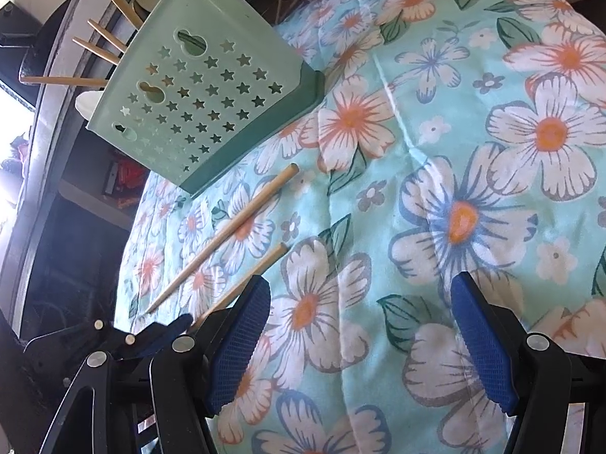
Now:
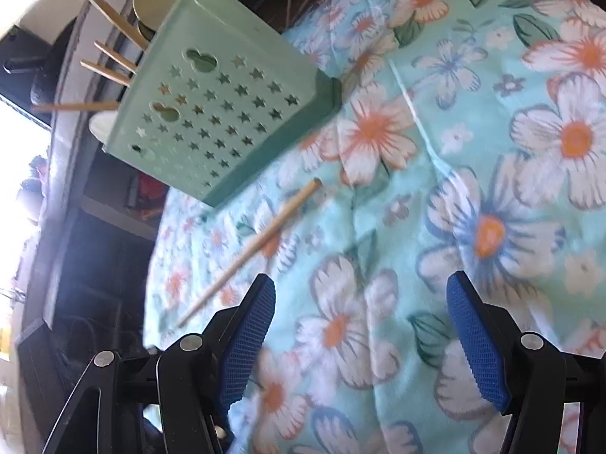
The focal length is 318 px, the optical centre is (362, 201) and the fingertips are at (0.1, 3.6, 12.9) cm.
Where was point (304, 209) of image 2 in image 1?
[280, 194]
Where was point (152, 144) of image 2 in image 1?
[135, 124]
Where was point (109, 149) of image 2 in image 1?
[92, 127]
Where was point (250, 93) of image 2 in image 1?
[235, 79]
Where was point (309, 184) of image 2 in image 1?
[286, 169]
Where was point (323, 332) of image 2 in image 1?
[292, 313]
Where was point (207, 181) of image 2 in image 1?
[186, 165]
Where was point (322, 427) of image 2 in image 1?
[288, 412]
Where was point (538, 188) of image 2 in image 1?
[512, 178]
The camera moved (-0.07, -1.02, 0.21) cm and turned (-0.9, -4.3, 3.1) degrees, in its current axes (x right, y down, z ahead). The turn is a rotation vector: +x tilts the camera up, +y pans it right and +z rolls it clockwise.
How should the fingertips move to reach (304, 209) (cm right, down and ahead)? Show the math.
Same point in image 1: (280, 194)
Lens distortion: small
With the camera's turn undone = (280, 194) rotated by (0.9, 4.3, -3.1) degrees = (305, 193)
Parallax in y = 193 - 209 = -16 px
Pixels from centre = 193 - 201 = -8 px
Depth = (focal length * move down - pixels from centre * move ahead) / parallax = (318 * (-1.02) - (-8) * 0.21) / (-16) = (-324.36 - (-1.68)) / (-16) = -322.68 / (-16) = 20.2 cm
Right of the camera = (x - centre x) * depth / focal length = (304 - 362) * 20.2 / 318 = -3.7 cm
Down from the camera = (y - centre y) * depth / focal length = (209 - 201) * 20.2 / 318 = 0.5 cm
From the fingertips = (right, down, depth) - fingertips = (-3.7, 0.5, 20.2) - (0.1, 3.6, 12.9) = (-3.8, -3.1, 7.3) cm
If I closed now, would that point be between the fingertips? no
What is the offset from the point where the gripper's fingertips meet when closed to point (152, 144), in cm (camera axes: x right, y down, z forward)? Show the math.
Same point in image 1: (135, 124)
Lens distortion: too large to triangulate
Depth by eye ~ 22.5 cm
Right of the camera ~ -18.0 cm
Down from the camera ~ -4.8 cm
From the fingertips = (right, down, depth) - fingertips = (-18.0, -4.8, 22.5) - (0.1, 3.6, 12.9) = (-18.1, -8.4, 9.6) cm
If I closed now, would that point be between the fingertips? no
